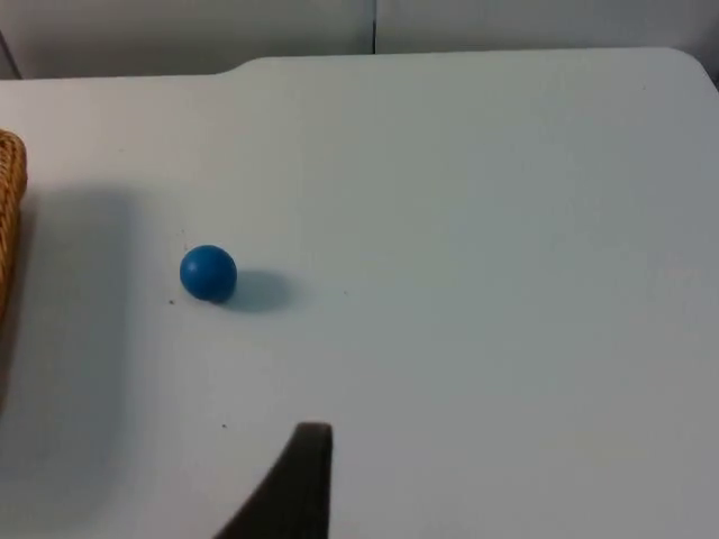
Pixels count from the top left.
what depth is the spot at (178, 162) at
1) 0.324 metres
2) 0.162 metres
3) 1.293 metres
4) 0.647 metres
4) 0.647 metres
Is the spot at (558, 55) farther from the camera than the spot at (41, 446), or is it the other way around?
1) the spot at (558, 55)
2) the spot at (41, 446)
1) the spot at (558, 55)
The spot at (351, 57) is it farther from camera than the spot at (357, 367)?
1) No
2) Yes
2) Yes
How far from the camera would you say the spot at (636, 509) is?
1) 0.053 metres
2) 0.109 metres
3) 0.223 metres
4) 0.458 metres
4) 0.458 metres
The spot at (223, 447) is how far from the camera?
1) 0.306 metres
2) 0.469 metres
2) 0.469 metres
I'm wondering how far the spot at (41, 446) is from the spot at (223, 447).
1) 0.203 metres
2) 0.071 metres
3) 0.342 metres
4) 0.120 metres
4) 0.120 metres
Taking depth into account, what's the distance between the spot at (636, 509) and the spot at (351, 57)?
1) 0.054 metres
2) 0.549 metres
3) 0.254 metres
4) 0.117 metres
2) 0.549 metres
